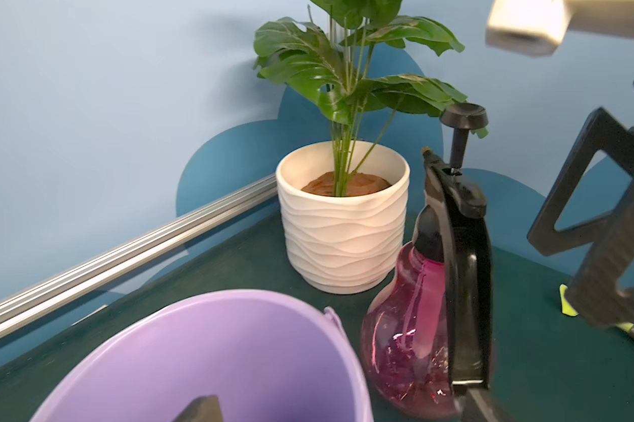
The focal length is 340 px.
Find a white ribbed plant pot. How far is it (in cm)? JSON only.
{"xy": [342, 234], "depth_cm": 44.3}
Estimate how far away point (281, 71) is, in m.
0.425
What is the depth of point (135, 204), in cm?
50.2
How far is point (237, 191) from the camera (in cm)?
61.7
